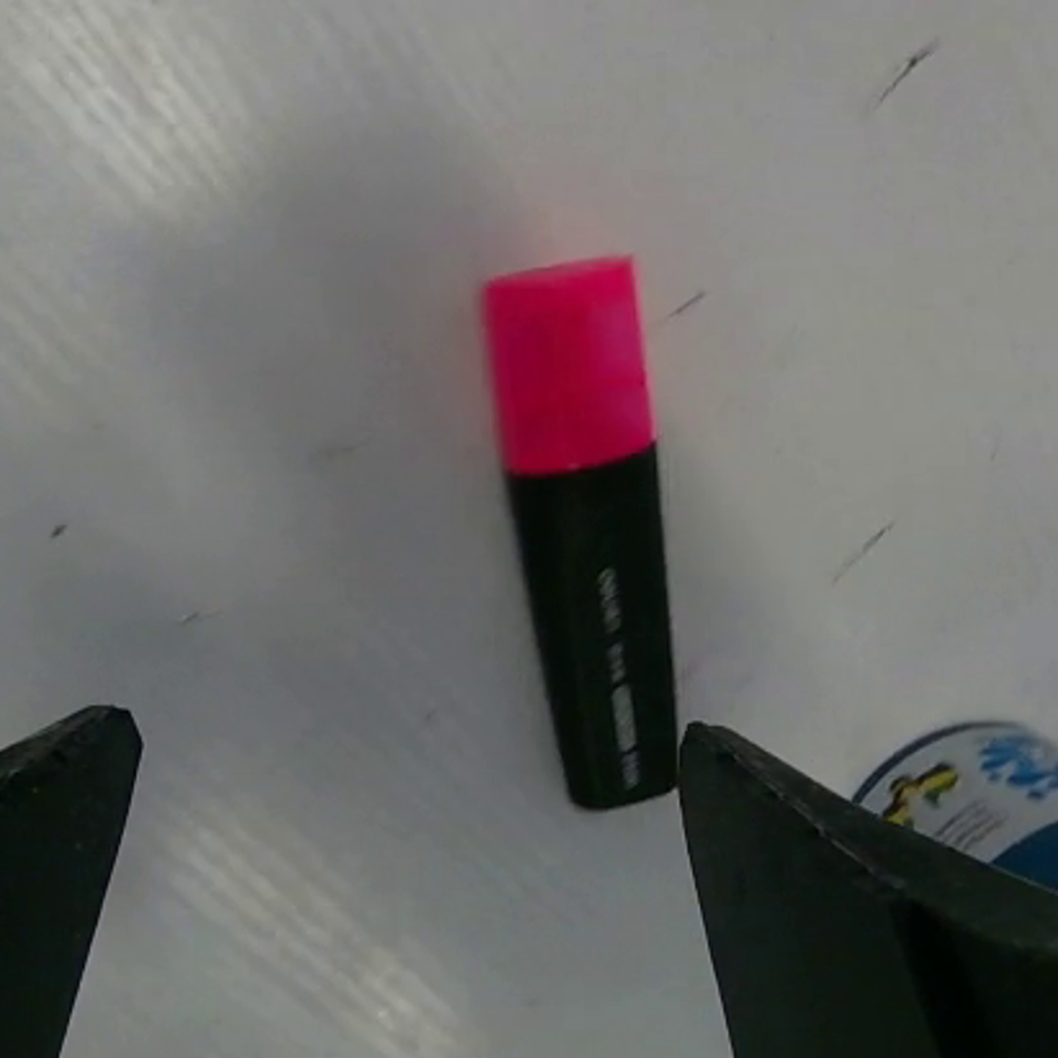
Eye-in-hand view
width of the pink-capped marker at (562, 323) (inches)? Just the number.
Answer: 1.0
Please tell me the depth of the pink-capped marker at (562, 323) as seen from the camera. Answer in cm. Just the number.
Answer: 16.5
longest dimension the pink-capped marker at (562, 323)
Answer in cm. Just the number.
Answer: 10.3
